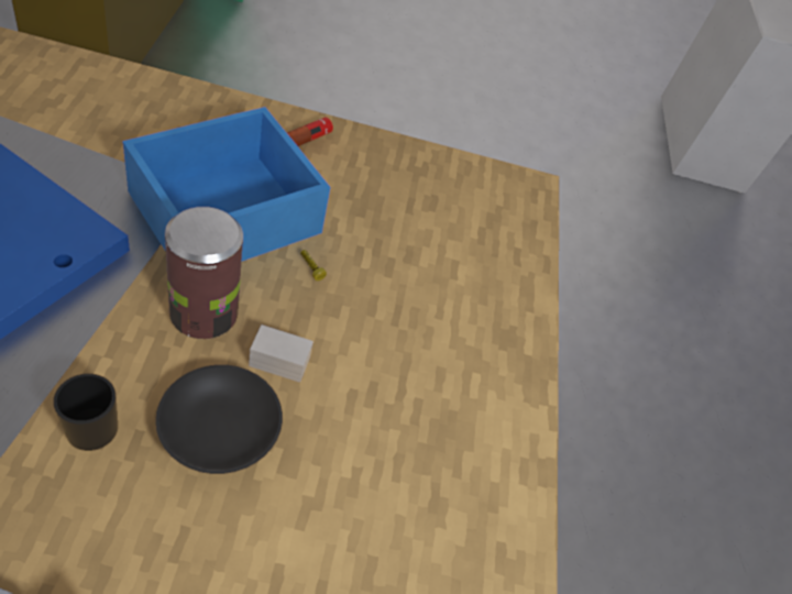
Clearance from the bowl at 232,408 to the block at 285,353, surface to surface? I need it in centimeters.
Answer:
2 cm
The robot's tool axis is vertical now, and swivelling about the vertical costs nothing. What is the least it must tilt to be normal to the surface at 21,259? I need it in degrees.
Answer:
0 deg
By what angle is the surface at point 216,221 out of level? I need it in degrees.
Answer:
0 deg
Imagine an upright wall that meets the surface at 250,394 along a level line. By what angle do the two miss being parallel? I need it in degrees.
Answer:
52 deg
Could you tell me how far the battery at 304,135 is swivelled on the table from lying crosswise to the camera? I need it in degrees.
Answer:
44 deg
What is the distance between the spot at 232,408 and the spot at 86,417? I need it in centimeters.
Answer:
12 cm
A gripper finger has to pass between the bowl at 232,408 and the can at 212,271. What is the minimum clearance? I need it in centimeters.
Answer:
4 cm
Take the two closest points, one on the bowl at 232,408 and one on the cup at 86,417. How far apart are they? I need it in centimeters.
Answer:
3 cm
